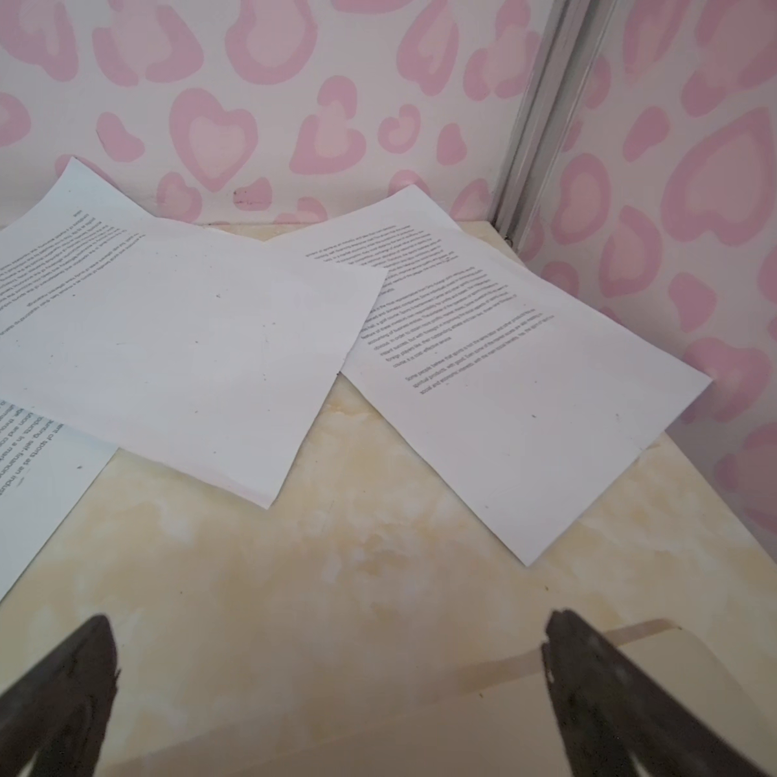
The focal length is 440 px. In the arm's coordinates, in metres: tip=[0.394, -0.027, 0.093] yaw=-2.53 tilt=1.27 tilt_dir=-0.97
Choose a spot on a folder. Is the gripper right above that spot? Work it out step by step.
Folder: at (384, 740)
Going straight down, the gripper lands at: (312, 727)
Gap right in the image ≈ 0.025 m
Gap up in the image ≈ -0.003 m
Image right, in the arm's axes = (cos(yaw), sin(yaw)) = (cos(-2.53), sin(-2.53)) = (-0.819, -0.574)
Image up, in the arm's axes = (-sin(yaw), cos(yaw)) = (0.574, -0.819)
Move = gap right × image right + gap up × image up = 0.025 × (-0.819, -0.574) + (-0.003) × (0.574, -0.819) = (-0.022, -0.012) m
Target = tip + move = (0.394, -0.027) + (-0.022, -0.012) = (0.372, -0.039) m
Length of the move = √((-0.022)² + (-0.012)²) = 0.025 m
Lined up (within 0.02 m)? 0.025 ≥ 0.02, so no
